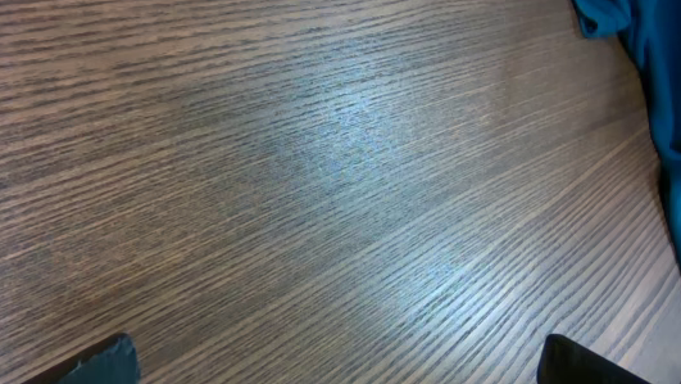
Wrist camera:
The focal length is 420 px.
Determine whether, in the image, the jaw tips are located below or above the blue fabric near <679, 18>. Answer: Below.
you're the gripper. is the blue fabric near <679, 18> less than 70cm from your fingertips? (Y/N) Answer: Y.
